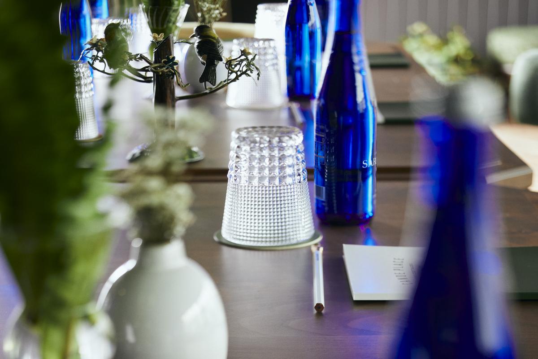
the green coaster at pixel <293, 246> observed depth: 100.3 centimeters
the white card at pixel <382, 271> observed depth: 94.0 centimeters
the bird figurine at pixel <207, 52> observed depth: 120.3 centimeters
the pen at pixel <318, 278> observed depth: 92.0 centimeters
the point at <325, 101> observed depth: 104.8 centimeters
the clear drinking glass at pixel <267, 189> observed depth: 97.9 centimeters
